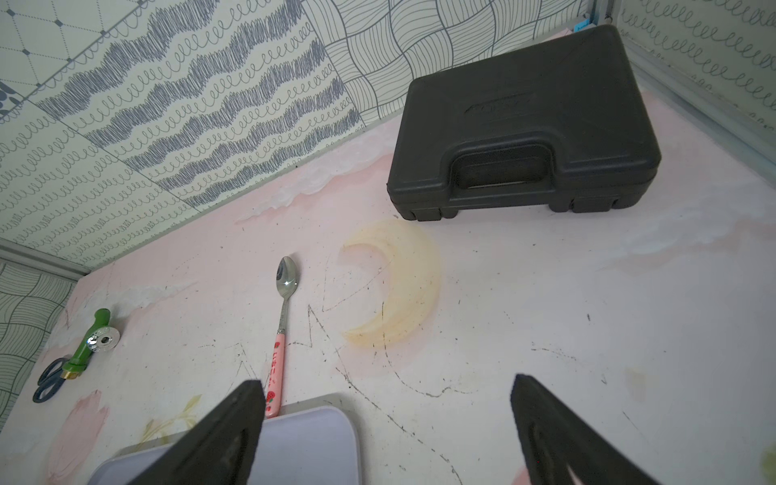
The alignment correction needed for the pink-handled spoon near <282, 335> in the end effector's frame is 0.13m left and 0.16m down.
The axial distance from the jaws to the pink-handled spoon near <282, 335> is 0.18m.
